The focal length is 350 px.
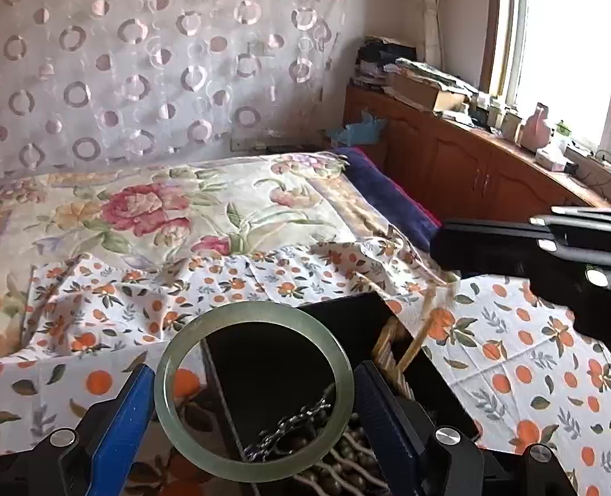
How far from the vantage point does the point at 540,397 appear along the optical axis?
246mm

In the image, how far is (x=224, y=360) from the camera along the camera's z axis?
0.209 metres

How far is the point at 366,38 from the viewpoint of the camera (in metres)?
1.916

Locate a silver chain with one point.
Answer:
(285, 431)

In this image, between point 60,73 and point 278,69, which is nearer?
point 60,73

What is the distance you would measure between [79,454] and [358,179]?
1.283 meters

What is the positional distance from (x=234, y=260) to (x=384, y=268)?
340 millimetres

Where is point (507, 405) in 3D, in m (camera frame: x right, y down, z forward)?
(0.178, 0.126, 0.238)

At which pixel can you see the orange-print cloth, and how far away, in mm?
[511,358], 282 mm

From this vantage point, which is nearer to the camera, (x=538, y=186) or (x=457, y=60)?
(x=538, y=186)

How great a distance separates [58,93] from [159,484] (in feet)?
6.347

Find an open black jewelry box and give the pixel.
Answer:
[251, 347]

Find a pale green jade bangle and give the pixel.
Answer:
(172, 420)

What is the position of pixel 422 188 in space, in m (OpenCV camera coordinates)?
(0.609, -0.312, 1.715)

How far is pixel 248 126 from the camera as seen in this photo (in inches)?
77.37

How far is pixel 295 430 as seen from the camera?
0.186 meters

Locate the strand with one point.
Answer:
(412, 349)

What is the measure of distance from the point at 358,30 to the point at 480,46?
767 mm

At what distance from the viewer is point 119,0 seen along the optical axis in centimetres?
124.3

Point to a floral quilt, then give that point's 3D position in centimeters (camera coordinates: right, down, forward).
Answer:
(144, 207), at (-46.7, -12.6, 93.8)

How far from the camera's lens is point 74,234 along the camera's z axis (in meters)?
0.789

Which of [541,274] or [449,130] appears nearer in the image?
[541,274]

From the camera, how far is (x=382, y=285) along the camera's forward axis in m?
0.743
